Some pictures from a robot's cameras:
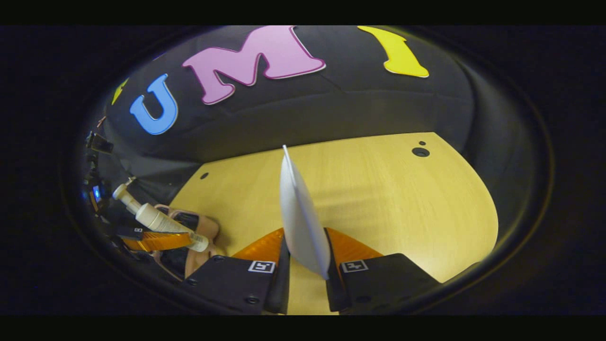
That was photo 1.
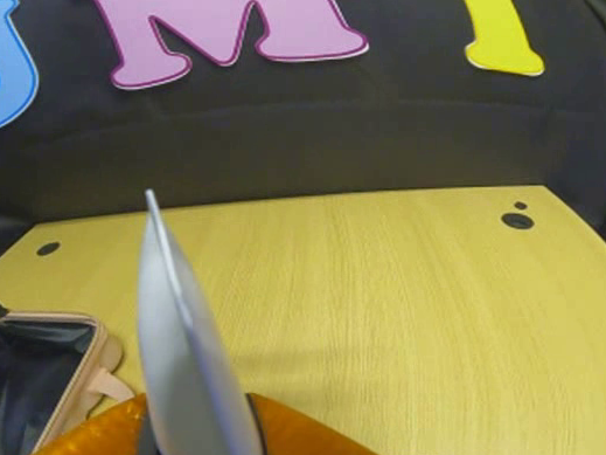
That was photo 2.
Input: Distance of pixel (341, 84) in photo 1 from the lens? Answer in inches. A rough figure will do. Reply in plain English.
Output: Roughly 11 inches from the viewpoint.
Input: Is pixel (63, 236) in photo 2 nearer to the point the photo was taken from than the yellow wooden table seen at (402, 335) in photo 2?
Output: nope
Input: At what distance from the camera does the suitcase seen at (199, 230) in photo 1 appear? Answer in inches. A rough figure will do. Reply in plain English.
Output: It's 9 inches away.
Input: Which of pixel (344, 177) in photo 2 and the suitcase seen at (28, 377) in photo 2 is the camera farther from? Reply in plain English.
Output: Pixel (344, 177) in photo 2 is farther.
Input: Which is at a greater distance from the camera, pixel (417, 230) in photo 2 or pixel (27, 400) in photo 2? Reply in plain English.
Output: Pixel (417, 230) in photo 2 lies farther out.
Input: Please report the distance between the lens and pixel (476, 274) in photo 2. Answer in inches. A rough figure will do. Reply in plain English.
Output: Depth: 17 inches.
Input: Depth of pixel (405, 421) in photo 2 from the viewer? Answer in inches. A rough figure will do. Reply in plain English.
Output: 10 inches.
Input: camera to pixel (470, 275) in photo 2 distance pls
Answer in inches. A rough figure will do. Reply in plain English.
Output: Roughly 17 inches from the viewpoint.
